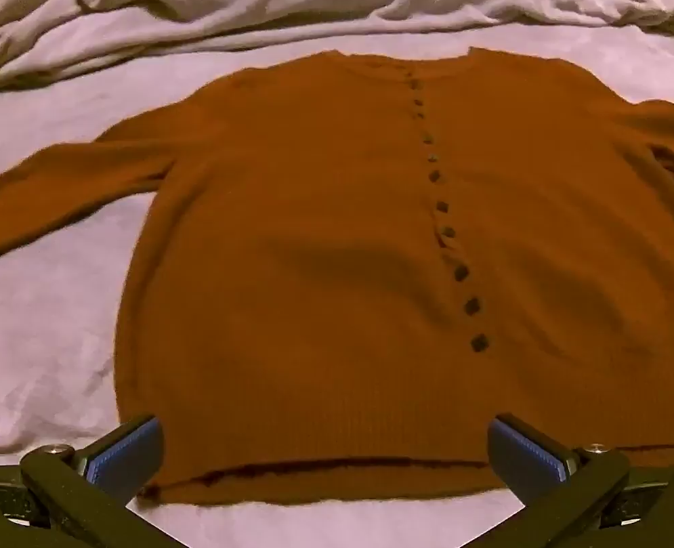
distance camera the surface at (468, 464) 0.263 m
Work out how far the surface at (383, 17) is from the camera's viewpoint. 0.676 m
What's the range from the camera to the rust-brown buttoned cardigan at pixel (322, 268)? 0.348 m
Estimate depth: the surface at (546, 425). 0.268 m
